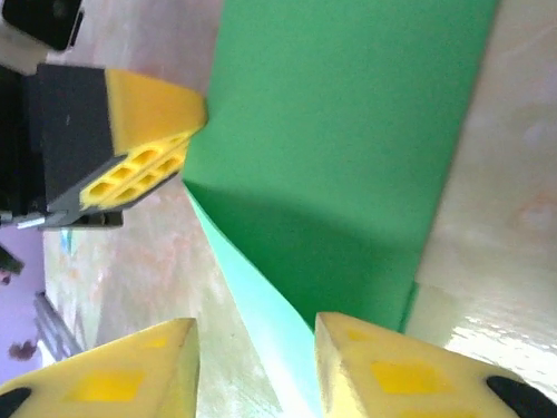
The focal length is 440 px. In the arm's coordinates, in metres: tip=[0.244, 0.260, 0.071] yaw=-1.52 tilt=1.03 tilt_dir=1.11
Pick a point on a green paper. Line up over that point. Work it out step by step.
Green paper: pixel (354, 26)
Spot straight below the gripper: (425, 286)
Error right in the image ≈ -0.017 m
Error up in the image ≈ 0.080 m
Image right, in the arm's axes = (cos(yaw), sin(yaw)) = (cos(-1.52), sin(-1.52)) = (0.051, -0.999)
Image up, in the arm's axes = (-sin(yaw), cos(yaw)) = (0.999, 0.051)
Move = error right × image right + error up × image up = -0.017 × (0.051, -0.999) + 0.080 × (0.999, 0.051) = (0.079, 0.021) m
New position = tip + move = (0.244, 0.260) + (0.079, 0.021) = (0.323, 0.281) m
Length of the move = √(0.079² + 0.021²) = 0.082 m
Lined up already (within 0.02 m)? 0.082 ≥ 0.02, so no
